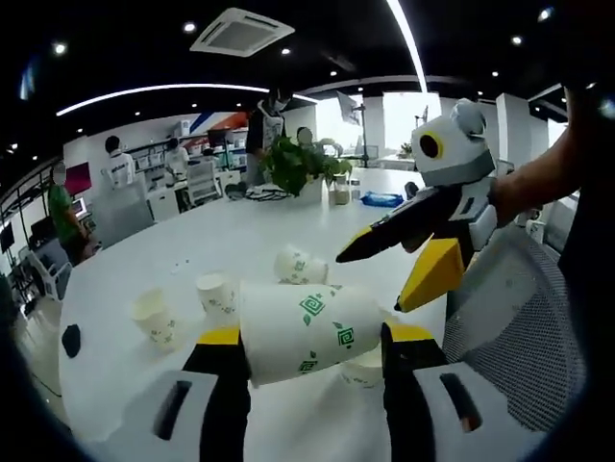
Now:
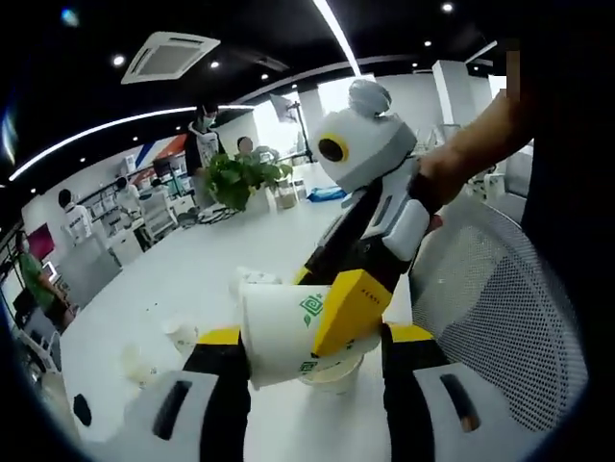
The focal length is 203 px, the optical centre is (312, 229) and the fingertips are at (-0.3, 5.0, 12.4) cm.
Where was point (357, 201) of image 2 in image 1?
[428, 196]
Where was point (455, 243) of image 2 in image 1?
[497, 269]
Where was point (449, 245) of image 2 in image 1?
[491, 270]
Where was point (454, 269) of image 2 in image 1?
[491, 294]
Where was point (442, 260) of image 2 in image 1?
[483, 283]
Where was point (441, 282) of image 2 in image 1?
[478, 303]
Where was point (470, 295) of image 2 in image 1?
[503, 320]
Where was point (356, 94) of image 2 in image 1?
[460, 110]
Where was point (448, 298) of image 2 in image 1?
[482, 319]
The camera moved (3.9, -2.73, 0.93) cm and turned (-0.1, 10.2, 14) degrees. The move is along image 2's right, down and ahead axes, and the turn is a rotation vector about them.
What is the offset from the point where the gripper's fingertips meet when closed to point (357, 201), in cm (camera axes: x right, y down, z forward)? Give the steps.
In image 1: (428, 196)
Lens distortion: too large to triangulate
Estimated depth ≈ 17.0 cm
Right of the camera = (x − centre x) × depth ÷ focal length = (357 − 312) × 17.0 ÷ 203 = 3.8 cm
Down from the camera = (y − centre y) × depth ÷ focal length = (201 − 229) × 17.0 ÷ 203 = -2.3 cm
From the fingertips = (right, down, depth) − fingertips = (3.8, -2.3, 17.0) − (-0.3, 5.0, 12.4) = (4.1, -7.3, 4.6) cm
Between the fingers? no
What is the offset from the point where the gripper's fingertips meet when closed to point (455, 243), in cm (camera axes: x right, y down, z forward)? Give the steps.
In image 1: (497, 269)
Lens distortion: too large to triangulate
Estimated depth ≈ 25.5 cm
Right of the camera ≈ 21.9 cm
Down from the camera ≈ 2.2 cm
From the fingertips = (right, down, depth) − fingertips = (21.9, 2.2, 25.5) − (-0.3, 5.0, 12.4) = (22.2, -2.8, 13.1) cm
Between the fingers? no
